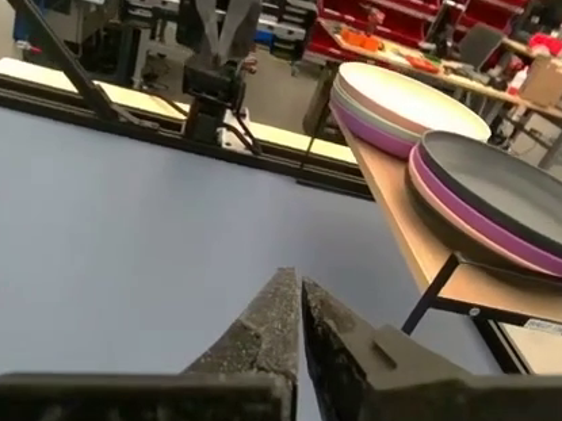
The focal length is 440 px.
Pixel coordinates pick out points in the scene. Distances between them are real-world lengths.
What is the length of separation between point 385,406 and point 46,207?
477 mm

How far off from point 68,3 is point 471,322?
260.3cm

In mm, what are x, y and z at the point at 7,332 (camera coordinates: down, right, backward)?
(95, -213, -324)

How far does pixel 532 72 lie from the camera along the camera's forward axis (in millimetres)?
3087

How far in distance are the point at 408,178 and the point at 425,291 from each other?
0.118 metres

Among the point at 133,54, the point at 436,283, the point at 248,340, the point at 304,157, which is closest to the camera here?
the point at 248,340

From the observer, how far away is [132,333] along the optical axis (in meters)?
0.366

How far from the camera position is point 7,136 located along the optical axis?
0.528 meters

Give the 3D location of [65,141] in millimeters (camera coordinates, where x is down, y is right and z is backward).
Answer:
(-92, -287, -562)

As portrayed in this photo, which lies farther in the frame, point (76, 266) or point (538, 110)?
point (538, 110)

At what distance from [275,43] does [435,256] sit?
0.252 metres

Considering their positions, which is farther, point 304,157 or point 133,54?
point 133,54

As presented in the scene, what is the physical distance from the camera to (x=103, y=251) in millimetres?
430

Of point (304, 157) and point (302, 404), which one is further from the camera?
point (304, 157)

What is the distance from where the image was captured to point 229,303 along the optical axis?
1.423 ft

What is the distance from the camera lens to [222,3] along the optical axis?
393 millimetres

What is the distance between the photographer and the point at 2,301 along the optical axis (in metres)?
0.345

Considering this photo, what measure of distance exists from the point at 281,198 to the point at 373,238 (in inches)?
5.61

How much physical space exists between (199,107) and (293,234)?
0.235 m

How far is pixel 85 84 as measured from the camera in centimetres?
58.4

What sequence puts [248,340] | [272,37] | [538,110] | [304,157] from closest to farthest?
[248,340] < [272,37] < [304,157] < [538,110]

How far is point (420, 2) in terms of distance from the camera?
3.694 meters

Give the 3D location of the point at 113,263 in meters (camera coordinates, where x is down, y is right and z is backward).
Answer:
(0.052, -0.166, -0.421)
